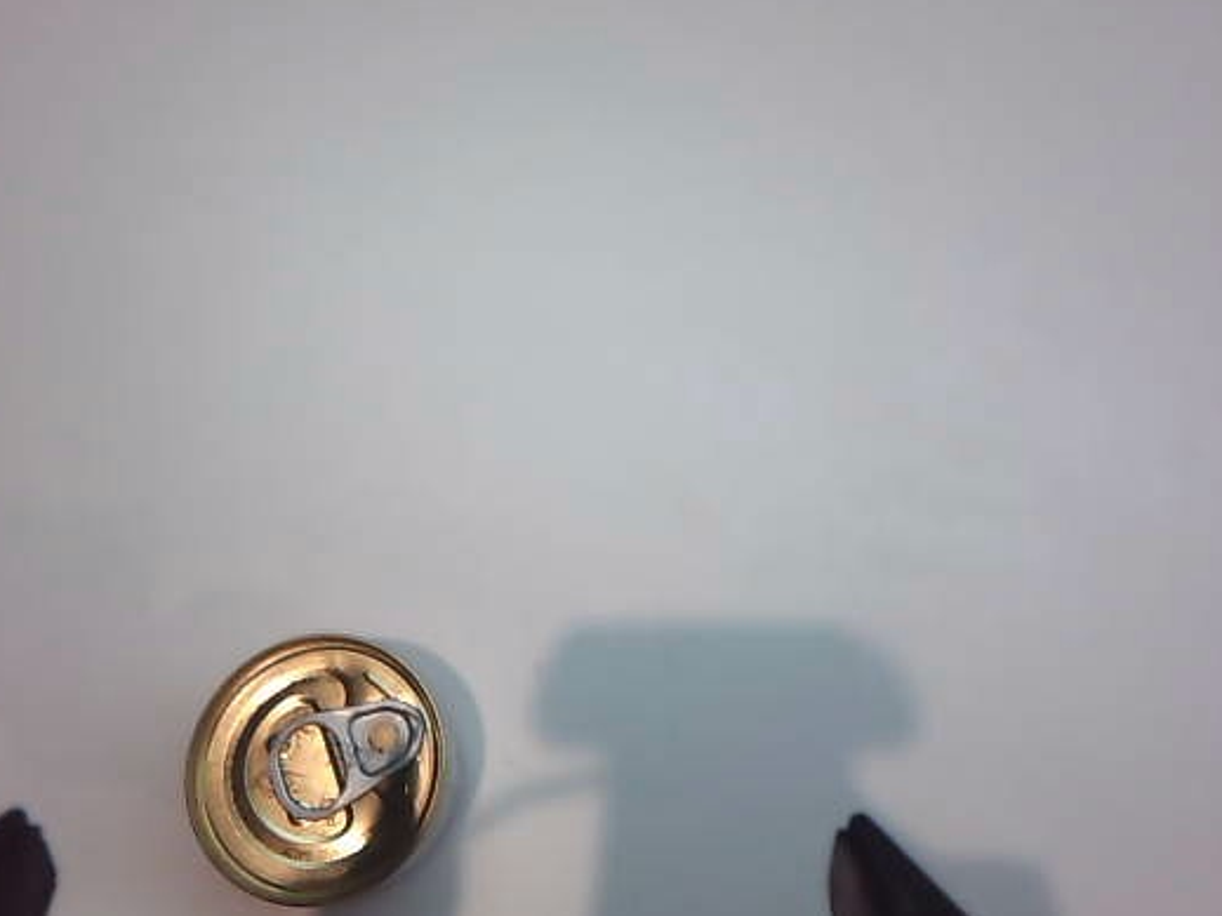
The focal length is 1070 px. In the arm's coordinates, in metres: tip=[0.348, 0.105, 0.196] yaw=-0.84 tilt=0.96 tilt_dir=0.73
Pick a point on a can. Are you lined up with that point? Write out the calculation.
Can: at (321, 747)
Where the gripper would land if lowered straight down: (513, 884)
Gap right in the image: about -0.040 m
Gap up in the image: about 0.025 m
Image right, in the arm's axes = (cos(yaw), sin(yaw)) = (cos(-0.84), sin(-0.84)) = (0.667, -0.745)
Image up, in the arm's axes = (-sin(yaw), cos(yaw)) = (0.745, 0.667)
Move = gap right * image right + gap up * image up = -0.040 * (0.667, -0.745) + 0.025 * (0.745, 0.667) = (-0.008, 0.046) m
Goal = tip + move = (0.348, 0.105) + (-0.008, 0.046) = (0.340, 0.151) m
Length of the move = sqrt((-0.008)^2 + 0.046^2) = 0.047 m
Lined up (within 0.02 m)? 0.047 >= 0.02, so no
